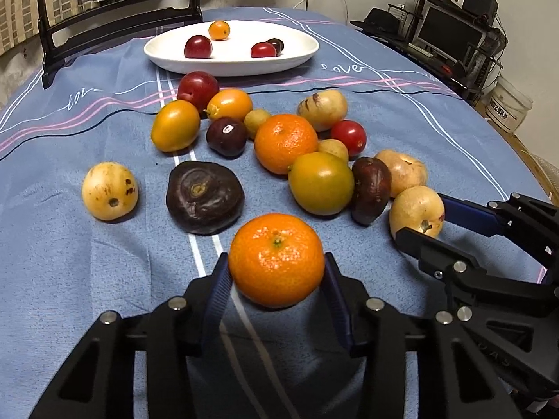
Could you tell me the width of the orange mandarin at (276, 259) (meters)? Number only.
=> 0.043
Is the green-orange fruit at (321, 183) small enough across to fit a 0.02 m opening?
=> no
Which sits closer to the camera, the red tomato at (348, 136) or the spotted yellow fruit at (110, 190), in this frame?
=> spotted yellow fruit
Is the wrinkled dark purple fruit at (205, 196) more than 0.03 m wide, edge to edge?
=> yes
Quick one: depth of the green-orange fruit at (321, 183) (meters)? Number only.
=> 0.134
closer one? the red plum at (197, 46) / the orange mandarin at (276, 259)
=> orange mandarin
